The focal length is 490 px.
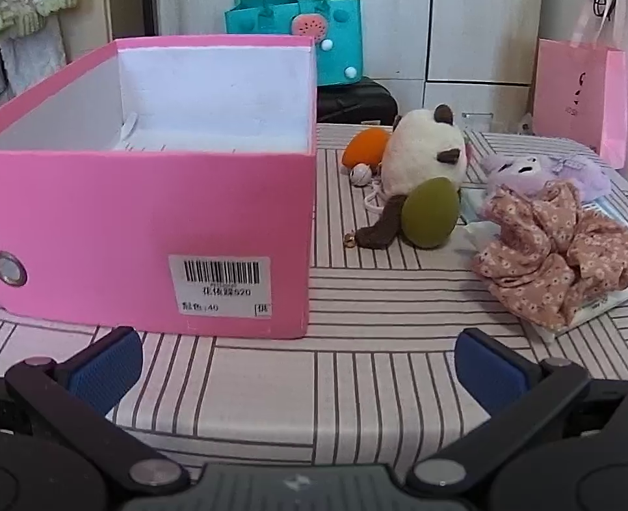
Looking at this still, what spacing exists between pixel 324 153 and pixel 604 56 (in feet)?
2.465

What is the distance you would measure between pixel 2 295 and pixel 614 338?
0.384 metres

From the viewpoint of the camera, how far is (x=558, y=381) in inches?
3.33

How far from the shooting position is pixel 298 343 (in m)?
0.265

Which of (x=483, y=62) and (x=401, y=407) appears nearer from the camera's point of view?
(x=401, y=407)

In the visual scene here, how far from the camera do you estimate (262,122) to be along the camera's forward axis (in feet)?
1.558

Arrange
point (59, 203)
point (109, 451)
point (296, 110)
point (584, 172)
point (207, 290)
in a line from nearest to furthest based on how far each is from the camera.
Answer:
1. point (109, 451)
2. point (59, 203)
3. point (207, 290)
4. point (584, 172)
5. point (296, 110)

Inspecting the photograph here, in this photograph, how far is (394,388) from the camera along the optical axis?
0.241 m

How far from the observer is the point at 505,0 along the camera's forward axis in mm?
1133

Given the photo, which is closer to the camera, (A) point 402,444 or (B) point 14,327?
(A) point 402,444

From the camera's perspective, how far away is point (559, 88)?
1.018 m

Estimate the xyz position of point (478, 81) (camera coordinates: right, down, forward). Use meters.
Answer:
(0.477, -0.489, 1.271)

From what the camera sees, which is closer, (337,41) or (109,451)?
(109,451)

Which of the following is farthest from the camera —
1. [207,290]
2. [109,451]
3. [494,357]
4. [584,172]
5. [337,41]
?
[337,41]

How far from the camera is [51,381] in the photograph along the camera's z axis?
0.083m

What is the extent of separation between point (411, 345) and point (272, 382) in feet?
0.266

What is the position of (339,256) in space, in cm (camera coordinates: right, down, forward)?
(1.7, 0.0, 33.6)

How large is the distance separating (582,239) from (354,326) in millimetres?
152

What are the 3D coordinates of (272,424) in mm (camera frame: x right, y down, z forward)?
(-19, 80, 220)

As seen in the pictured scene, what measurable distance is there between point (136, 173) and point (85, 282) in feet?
0.257

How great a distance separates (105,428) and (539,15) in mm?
1472

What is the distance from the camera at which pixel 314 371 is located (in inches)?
9.78

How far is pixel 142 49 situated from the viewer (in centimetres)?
43.4
